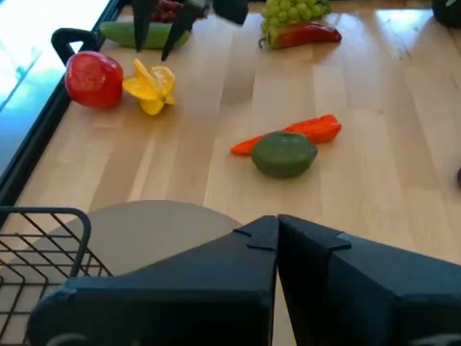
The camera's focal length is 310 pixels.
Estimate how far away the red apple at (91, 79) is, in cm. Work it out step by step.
True span ≈ 7.9 cm
Opposite edges: (65, 78), (121, 81)
Span in the image = sqrt((121 - 65)^2 + (81 - 78)^2) = 56 px
Depth = focal length * true span / span in the image = 310 * 7.9 / 56 = 43.7 cm
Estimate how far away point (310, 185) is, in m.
0.383
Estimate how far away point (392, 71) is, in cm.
49.3
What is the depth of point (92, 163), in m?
0.423
